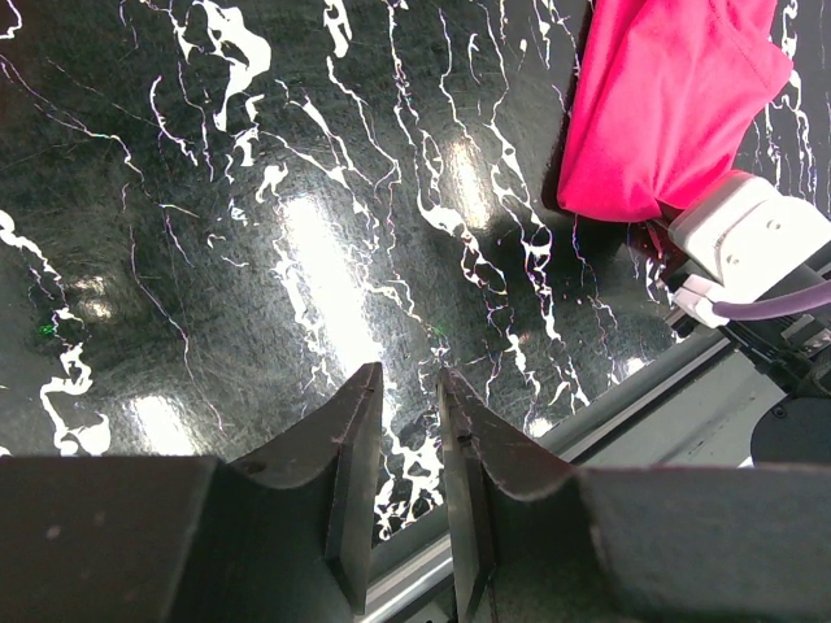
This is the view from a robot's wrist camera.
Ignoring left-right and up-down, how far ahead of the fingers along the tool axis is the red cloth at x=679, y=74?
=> 275 millimeters.
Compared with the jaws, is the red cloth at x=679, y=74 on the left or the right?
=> Right.
